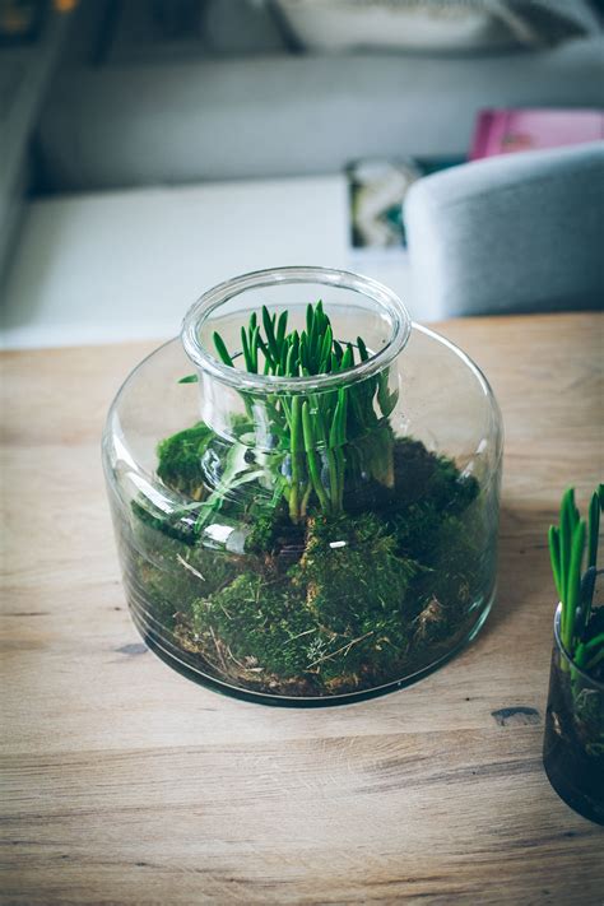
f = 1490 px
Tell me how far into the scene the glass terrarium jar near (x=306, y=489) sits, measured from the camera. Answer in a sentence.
The glass terrarium jar near (x=306, y=489) has a depth from the camera of 34.5 in.
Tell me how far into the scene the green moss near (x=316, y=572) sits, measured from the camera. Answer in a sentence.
The green moss near (x=316, y=572) has a depth from the camera of 34.0 in.
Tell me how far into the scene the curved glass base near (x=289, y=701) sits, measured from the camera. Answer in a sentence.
The curved glass base near (x=289, y=701) has a depth from the camera of 35.9 in.
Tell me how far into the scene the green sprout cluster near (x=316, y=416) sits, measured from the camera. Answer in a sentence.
The green sprout cluster near (x=316, y=416) has a depth from the camera of 33.7 in.
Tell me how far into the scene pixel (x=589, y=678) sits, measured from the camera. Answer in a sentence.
Pixel (x=589, y=678) has a depth from the camera of 30.7 in.
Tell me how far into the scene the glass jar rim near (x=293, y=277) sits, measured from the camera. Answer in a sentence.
The glass jar rim near (x=293, y=277) has a depth from the camera of 37.1 in.
